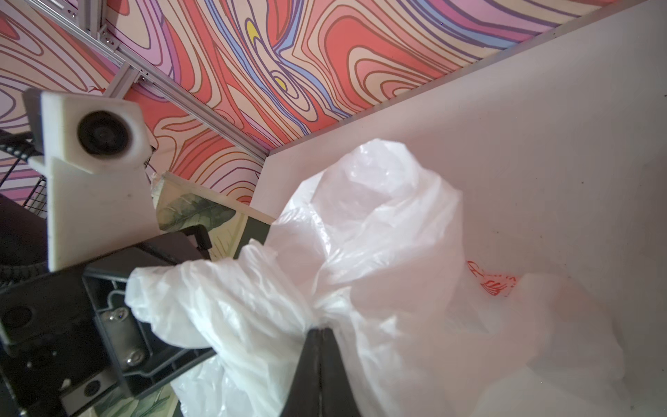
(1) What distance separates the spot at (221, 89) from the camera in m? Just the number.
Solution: 0.59
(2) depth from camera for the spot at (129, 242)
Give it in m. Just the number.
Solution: 0.14
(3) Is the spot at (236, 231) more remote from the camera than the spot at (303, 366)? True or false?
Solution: true
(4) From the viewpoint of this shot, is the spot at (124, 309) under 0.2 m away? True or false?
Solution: true
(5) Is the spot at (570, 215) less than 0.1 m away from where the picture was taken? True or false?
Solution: false
